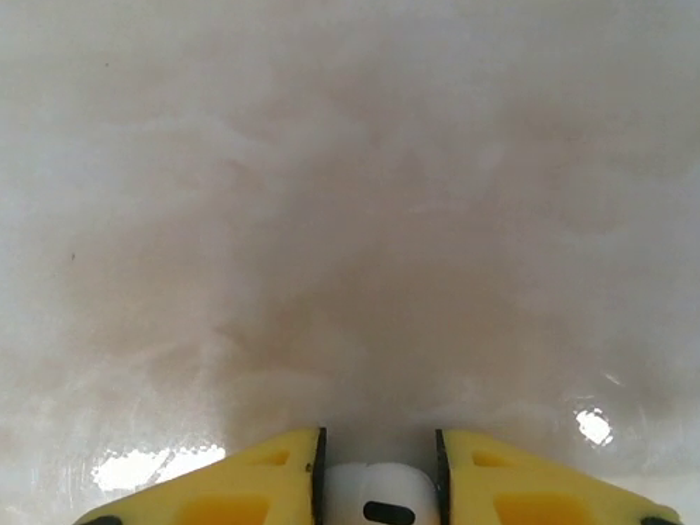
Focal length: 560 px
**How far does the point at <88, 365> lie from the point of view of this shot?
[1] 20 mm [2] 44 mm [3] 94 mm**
3

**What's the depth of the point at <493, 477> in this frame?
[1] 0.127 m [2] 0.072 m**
2

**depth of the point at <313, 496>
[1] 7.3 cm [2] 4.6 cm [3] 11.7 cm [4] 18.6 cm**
1

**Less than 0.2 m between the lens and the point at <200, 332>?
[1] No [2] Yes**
2

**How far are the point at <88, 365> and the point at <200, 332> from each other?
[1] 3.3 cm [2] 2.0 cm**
2

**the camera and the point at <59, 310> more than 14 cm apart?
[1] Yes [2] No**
2

